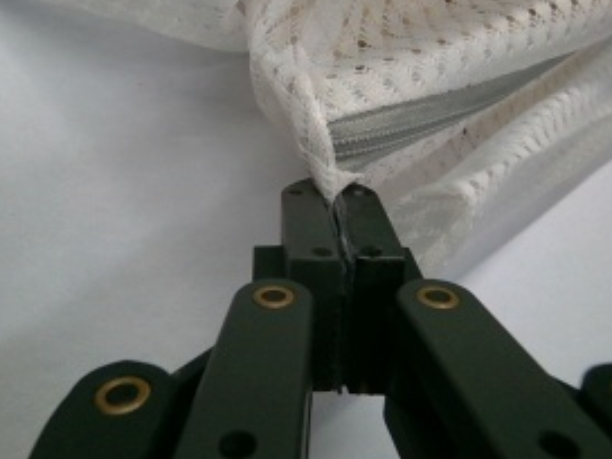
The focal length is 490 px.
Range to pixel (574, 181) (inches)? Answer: 7.2 inches or so.
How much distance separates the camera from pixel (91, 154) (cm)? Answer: About 12.8 centimetres from the camera.
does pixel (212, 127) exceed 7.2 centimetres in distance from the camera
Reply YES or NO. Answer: YES
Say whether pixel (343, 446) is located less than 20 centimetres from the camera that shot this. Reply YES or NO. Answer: YES
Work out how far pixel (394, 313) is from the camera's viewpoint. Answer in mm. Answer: Somewhere near 75 millimetres.
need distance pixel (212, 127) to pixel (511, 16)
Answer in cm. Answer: Roughly 9.3 centimetres in a straight line.
